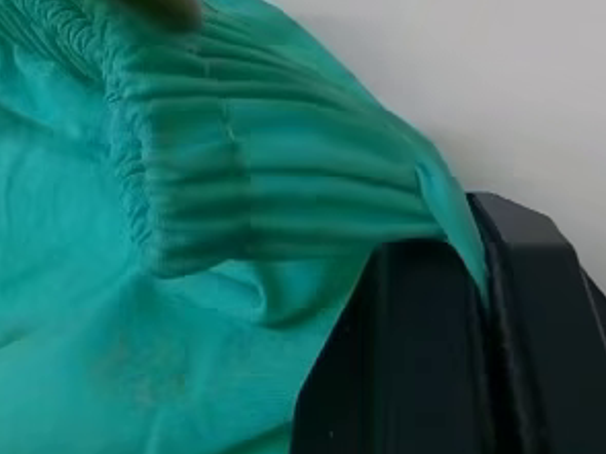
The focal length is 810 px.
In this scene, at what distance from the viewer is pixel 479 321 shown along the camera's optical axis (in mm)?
69

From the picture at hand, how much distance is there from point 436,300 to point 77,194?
0.104 m

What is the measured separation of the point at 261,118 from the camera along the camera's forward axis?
0.279 ft

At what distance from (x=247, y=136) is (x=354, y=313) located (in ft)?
0.077

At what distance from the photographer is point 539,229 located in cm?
7.6

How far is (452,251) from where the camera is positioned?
73mm

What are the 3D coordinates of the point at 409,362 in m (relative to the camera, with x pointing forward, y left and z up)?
(0.065, -0.009, -0.011)

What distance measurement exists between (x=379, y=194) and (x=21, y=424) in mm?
74

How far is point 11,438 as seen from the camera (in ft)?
0.416

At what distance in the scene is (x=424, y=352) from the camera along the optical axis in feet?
0.215

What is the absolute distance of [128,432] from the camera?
117 millimetres

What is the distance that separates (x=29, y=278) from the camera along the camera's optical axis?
0.154m

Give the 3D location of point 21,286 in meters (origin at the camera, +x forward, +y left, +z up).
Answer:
(0.155, 0.051, -0.011)

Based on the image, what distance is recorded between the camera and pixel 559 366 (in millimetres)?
64

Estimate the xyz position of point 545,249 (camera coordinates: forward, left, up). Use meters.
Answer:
(0.073, -0.022, -0.002)

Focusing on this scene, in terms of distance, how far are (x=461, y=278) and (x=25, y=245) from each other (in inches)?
4.31
